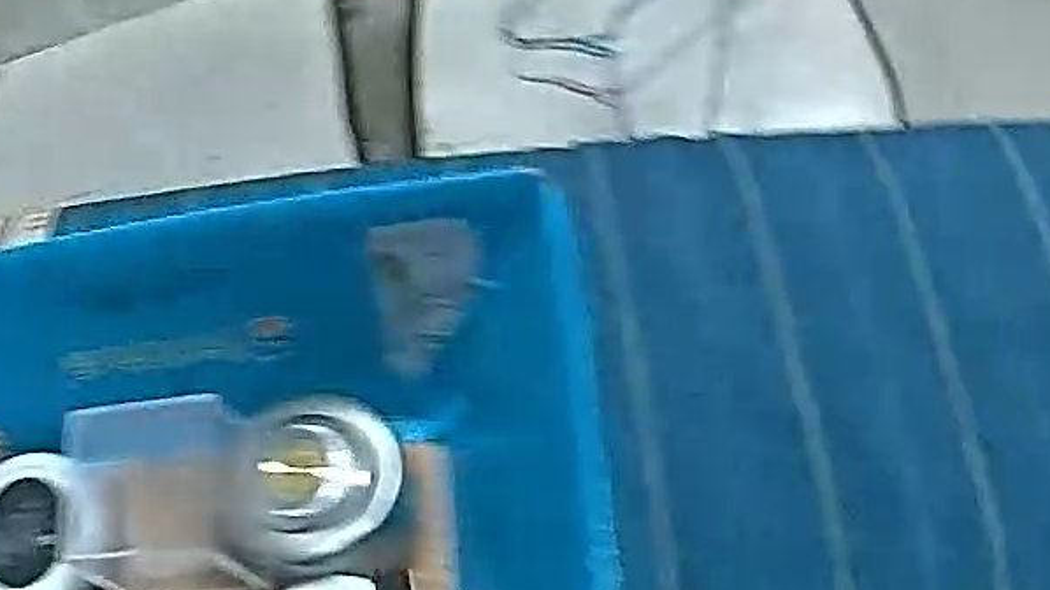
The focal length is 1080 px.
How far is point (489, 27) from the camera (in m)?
0.967
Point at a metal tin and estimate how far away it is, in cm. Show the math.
Pixel: (315, 480)
Endpoints: (307, 572), (329, 398)
Size in pixels = √((329 − 307)² + (572 − 398)²) = 175 px
True size ≈ 6.6 cm
Depth = focal length × true size / size in pixels = 1080 × 6.6 / 175 = 40.7 cm
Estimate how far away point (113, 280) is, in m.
0.413
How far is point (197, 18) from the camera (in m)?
1.095
